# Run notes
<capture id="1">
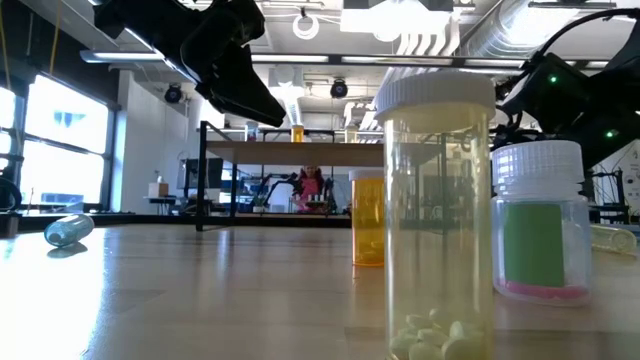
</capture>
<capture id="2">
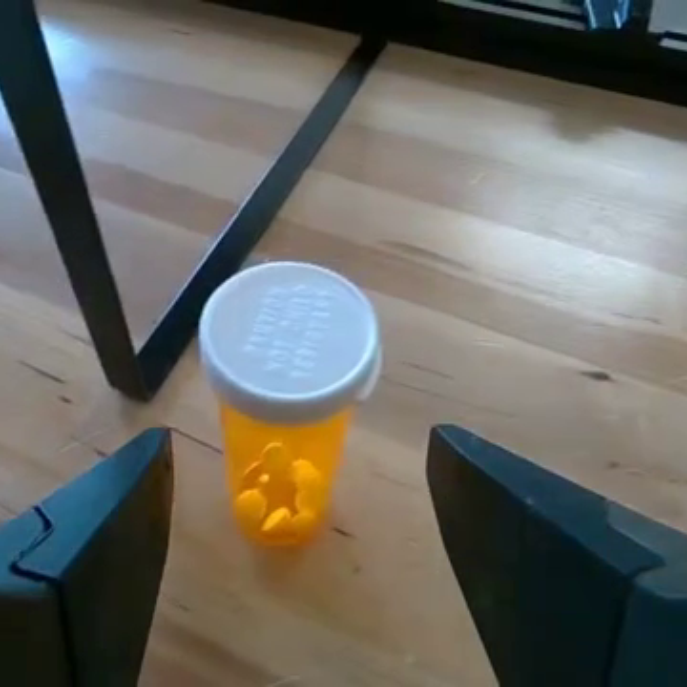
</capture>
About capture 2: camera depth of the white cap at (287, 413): 85 mm
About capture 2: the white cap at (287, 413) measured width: 25 mm
